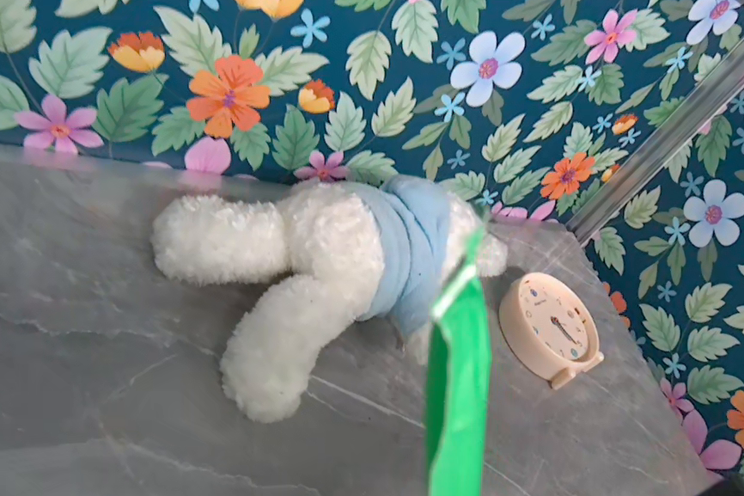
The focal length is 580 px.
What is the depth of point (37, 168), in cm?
46.0
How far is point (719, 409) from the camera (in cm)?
81.4
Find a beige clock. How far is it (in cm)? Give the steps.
Pixel: (548, 326)
Opposite edges: (517, 281), (578, 373)
Size in pixels = sqrt((578 - 517)^2 + (373 - 281)^2) = 110 px
True size: about 12.3 cm
Depth = focal length * true size / size in pixels = 580 * 12.3 / 110 = 64.9 cm
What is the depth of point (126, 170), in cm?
50.8
